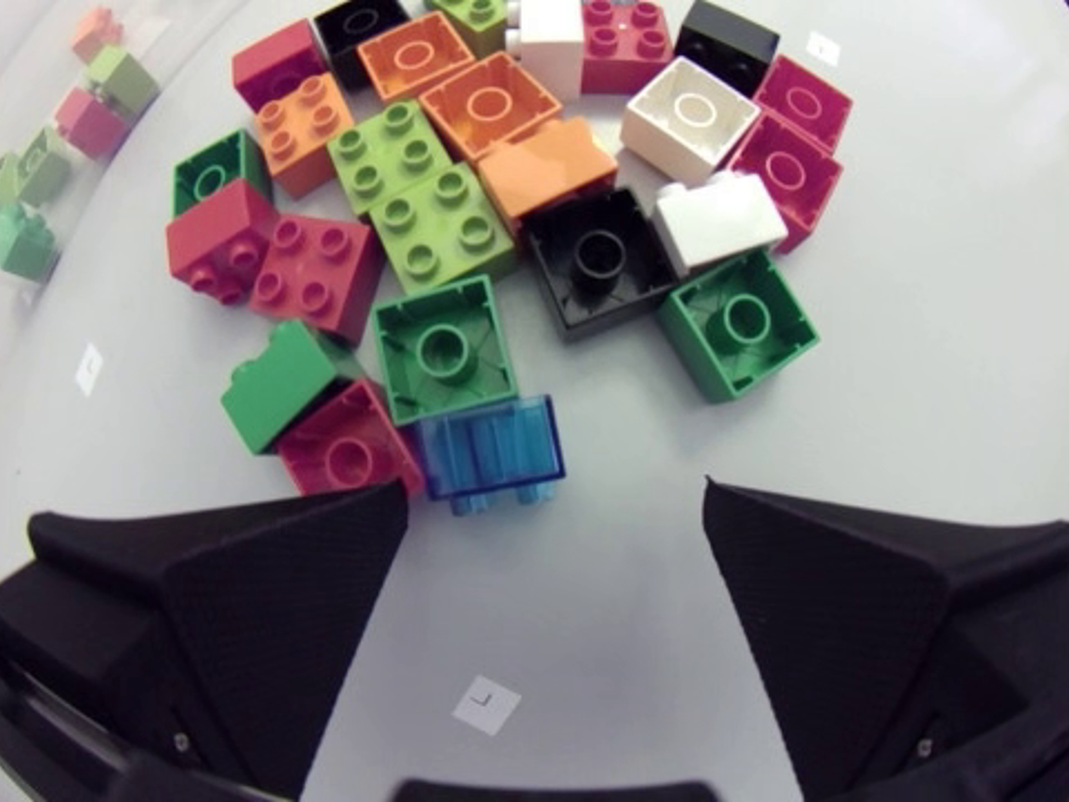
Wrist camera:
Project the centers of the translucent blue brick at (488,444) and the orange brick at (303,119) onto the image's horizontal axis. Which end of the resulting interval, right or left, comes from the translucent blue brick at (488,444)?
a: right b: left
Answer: a
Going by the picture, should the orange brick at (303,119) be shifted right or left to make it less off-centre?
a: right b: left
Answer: a
